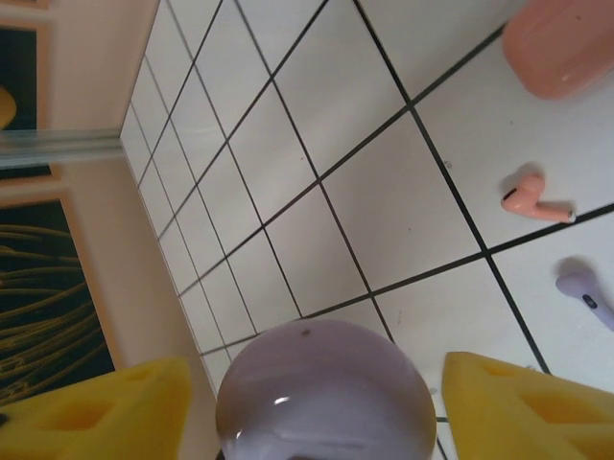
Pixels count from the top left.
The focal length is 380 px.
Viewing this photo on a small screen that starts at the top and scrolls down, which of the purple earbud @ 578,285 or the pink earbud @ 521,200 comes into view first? the pink earbud
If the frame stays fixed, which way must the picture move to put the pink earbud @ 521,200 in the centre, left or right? left
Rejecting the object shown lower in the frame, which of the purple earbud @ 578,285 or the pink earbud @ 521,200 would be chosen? the pink earbud
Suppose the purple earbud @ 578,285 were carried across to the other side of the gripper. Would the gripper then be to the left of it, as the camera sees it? no
